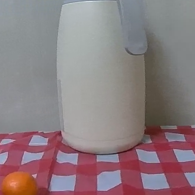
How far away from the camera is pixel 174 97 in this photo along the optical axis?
0.504 m

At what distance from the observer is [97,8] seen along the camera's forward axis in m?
0.343

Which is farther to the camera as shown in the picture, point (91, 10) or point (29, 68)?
point (29, 68)

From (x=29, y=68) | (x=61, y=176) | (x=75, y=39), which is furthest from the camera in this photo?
(x=29, y=68)

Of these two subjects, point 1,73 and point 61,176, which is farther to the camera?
point 1,73

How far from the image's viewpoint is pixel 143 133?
0.417 metres

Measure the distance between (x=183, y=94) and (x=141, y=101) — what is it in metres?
0.143

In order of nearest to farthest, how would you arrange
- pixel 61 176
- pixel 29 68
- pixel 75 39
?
pixel 61 176, pixel 75 39, pixel 29 68

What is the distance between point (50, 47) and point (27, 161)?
0.216 meters

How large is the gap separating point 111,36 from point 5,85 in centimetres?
25.2

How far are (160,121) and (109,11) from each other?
251 millimetres

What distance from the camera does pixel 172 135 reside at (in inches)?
17.36

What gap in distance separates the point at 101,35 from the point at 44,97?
20.8 cm

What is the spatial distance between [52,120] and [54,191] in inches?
9.16

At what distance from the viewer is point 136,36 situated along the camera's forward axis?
30.8 centimetres

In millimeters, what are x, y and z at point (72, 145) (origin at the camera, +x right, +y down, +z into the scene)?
(-36, 70, 398)

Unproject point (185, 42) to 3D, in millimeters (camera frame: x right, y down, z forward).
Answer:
(159, -102, 482)

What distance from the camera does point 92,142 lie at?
380 mm

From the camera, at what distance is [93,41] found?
1.151 feet

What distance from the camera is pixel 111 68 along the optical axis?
35.9 centimetres

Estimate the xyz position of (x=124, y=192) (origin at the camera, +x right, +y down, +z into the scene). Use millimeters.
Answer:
(29, 99, 278)

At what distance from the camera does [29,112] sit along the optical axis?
20.28 inches

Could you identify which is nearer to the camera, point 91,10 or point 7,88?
point 91,10
